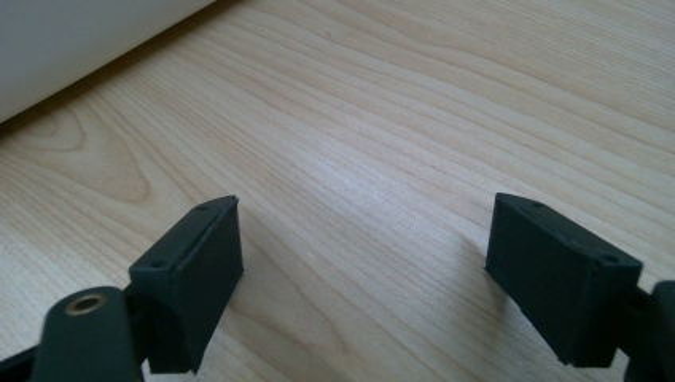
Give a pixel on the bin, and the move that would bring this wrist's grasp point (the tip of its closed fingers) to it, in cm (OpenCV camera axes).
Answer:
(72, 48), offset (-11.2, -6.4, 2.1)

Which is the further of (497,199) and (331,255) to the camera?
(331,255)

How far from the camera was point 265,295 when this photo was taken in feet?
0.355

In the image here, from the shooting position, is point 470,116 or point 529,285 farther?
point 470,116

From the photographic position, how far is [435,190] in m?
0.126

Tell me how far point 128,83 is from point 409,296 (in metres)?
0.146

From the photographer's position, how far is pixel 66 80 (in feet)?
0.455

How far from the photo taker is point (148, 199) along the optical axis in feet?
0.406

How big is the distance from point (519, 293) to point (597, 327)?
0.061ft

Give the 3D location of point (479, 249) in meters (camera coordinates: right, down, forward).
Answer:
(0.048, 0.019, 0.115)

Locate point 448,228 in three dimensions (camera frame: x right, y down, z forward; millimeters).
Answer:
(39, 13, 119)

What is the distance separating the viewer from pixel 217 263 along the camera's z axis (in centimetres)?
7.8

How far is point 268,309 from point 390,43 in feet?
0.424

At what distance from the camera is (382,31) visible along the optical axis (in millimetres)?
167

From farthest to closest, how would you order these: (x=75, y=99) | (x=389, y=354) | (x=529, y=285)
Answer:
(x=75, y=99) > (x=389, y=354) > (x=529, y=285)

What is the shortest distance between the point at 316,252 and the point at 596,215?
100 millimetres

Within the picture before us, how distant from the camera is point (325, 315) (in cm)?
10.6

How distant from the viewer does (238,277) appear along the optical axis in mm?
101
